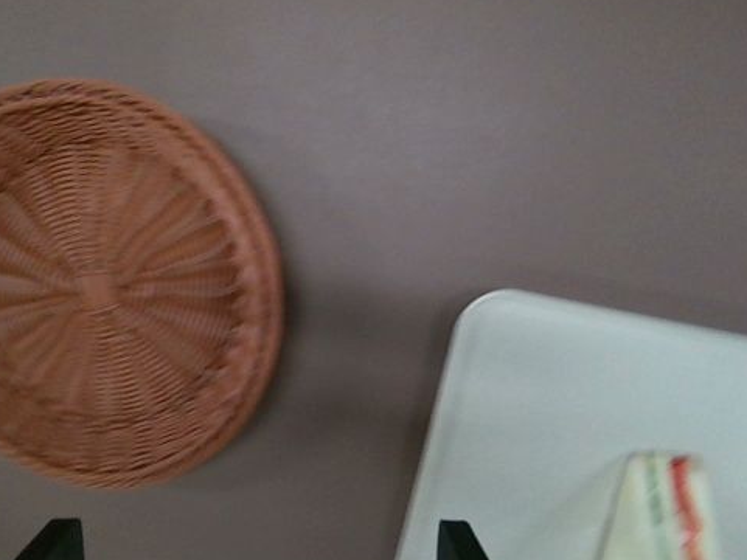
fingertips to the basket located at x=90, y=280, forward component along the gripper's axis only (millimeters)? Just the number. 316
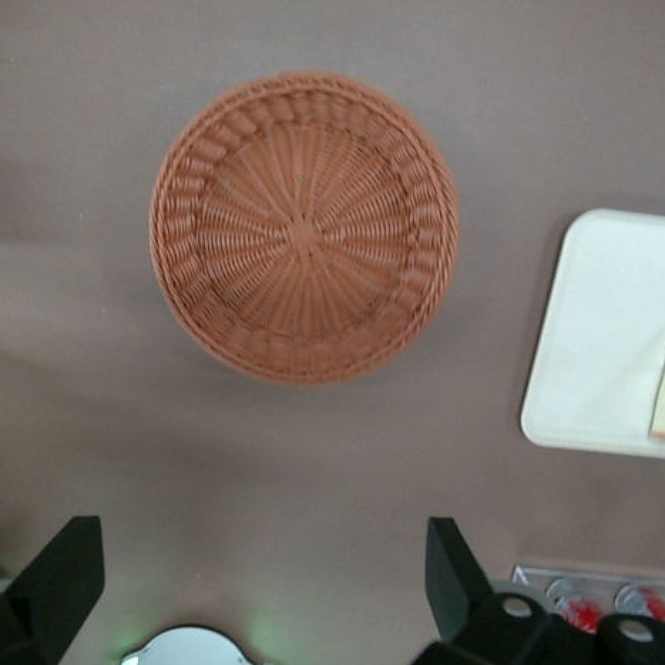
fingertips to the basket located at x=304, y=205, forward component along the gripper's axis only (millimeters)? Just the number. 422
